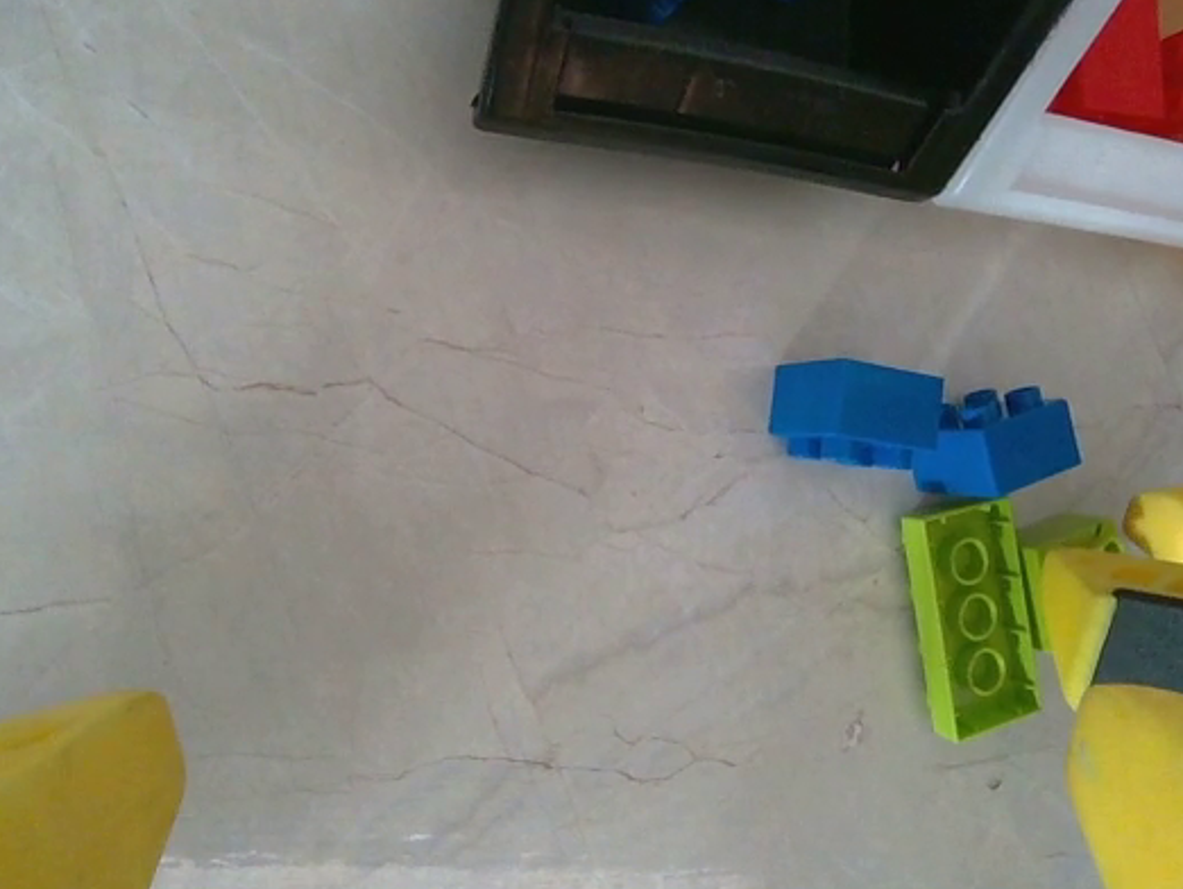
In this wrist photo, which way must the blue lego at (841, 409) be shifted sideways to sit at the horizontal centre? -> left
To place the blue lego at (841, 409) at the black plastic bin at (866, 85), would a person move it down or up in the picture? -> up
From this view, does the blue lego at (841, 409) appear narrower than 4 cm? -> yes
